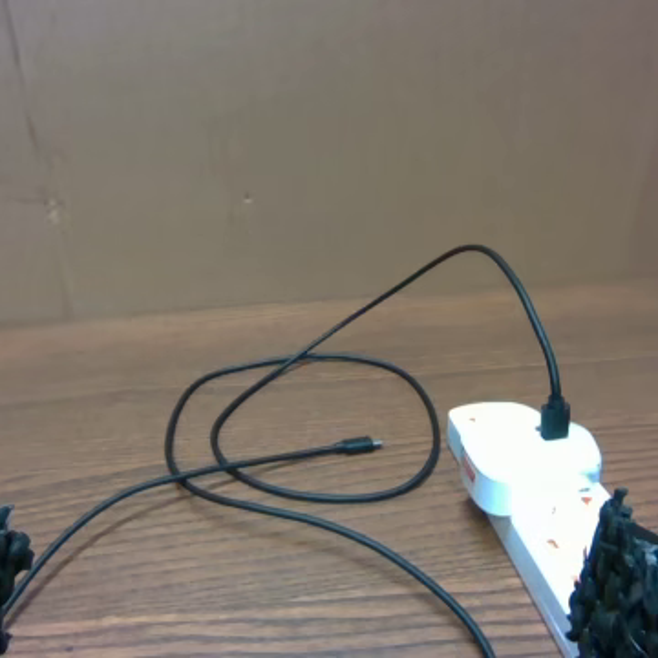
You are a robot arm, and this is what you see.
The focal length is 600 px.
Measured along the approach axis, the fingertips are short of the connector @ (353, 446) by 25.8 cm.
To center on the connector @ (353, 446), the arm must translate right.
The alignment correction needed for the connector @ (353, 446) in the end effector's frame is 3.3 cm right and 16.8 cm down.
